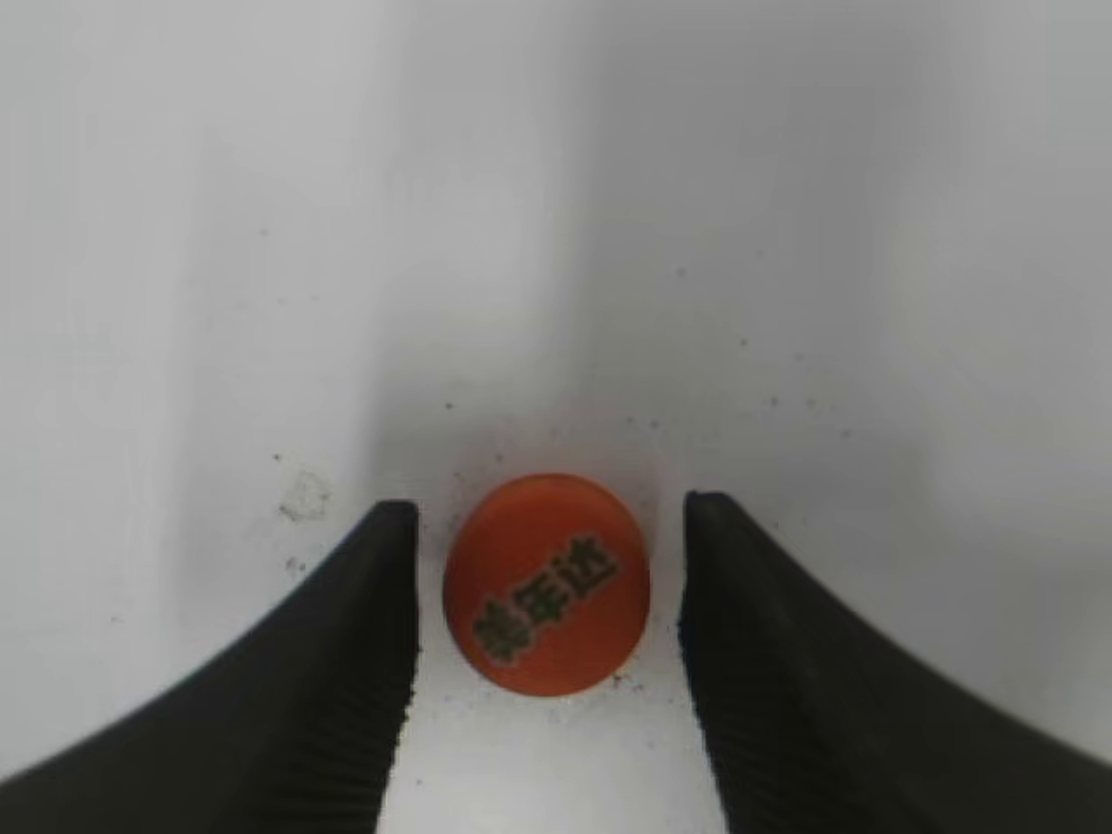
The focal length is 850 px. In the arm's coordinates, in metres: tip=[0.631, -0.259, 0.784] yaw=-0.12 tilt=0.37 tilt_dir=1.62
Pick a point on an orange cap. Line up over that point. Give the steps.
Orange cap: at (548, 582)
Where the gripper would land: (551, 564)
Offset right in the picture ≈ 0.000 m
Offset up in the picture ≈ 0.001 m
Picture right, in the arm's axes = (cos(yaw), sin(yaw)) = (cos(-0.12), sin(-0.12)) = (0.993, -0.120)
Picture up, in the arm's axes = (-sin(yaw), cos(yaw)) = (0.120, 0.993)
Move = offset right · picture right + offset up · picture up = 0.000 · (0.993, -0.120) + 0.001 · (0.120, 0.993) = (0.000, 0.001) m
New position = tip + move = (0.631, -0.259) + (0.000, 0.001) = (0.631, -0.258) m
Length of the move = √(0.000² + 0.001²) = 0.001 m
Already lined up (within 0.02 m)? 0.001 < 0.02, so yes
